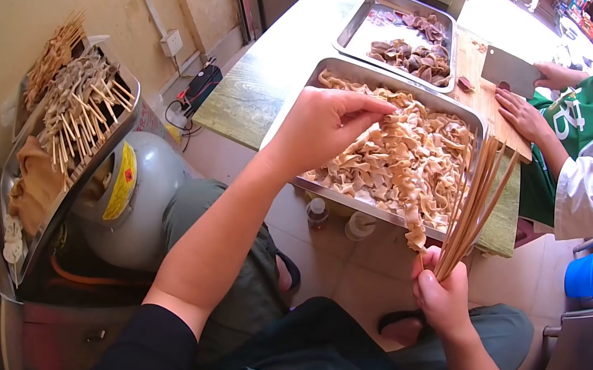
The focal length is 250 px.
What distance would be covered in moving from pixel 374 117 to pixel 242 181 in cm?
16.2

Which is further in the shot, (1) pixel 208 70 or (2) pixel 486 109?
(1) pixel 208 70

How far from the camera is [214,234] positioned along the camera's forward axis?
271 millimetres

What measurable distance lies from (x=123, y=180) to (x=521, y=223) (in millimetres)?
1005

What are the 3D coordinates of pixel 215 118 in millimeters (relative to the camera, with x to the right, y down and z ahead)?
(-146, -118, 425)

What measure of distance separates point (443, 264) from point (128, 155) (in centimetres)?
50.8

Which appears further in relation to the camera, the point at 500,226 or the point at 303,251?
the point at 303,251

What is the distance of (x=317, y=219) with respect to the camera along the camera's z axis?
74.5 centimetres

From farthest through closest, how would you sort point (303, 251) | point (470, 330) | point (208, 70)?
point (208, 70) → point (303, 251) → point (470, 330)

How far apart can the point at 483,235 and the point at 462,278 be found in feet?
0.483

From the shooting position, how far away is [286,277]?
0.766 metres

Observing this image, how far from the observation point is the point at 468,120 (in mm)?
379

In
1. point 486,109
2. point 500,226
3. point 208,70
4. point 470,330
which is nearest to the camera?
point 470,330

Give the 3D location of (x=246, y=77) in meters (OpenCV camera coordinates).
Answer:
(-0.101, -0.211, 0.459)

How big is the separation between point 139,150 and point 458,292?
57.6 cm

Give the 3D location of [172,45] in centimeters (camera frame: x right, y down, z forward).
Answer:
(-50.2, -53.9, 79.9)

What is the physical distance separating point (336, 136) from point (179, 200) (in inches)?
10.77

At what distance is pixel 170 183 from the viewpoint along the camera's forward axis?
46.5cm

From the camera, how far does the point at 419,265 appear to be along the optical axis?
0.282 m

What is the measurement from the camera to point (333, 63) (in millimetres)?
421

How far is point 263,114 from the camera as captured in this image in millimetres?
423

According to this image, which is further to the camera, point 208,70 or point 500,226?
point 208,70

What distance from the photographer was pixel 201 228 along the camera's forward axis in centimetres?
28.0
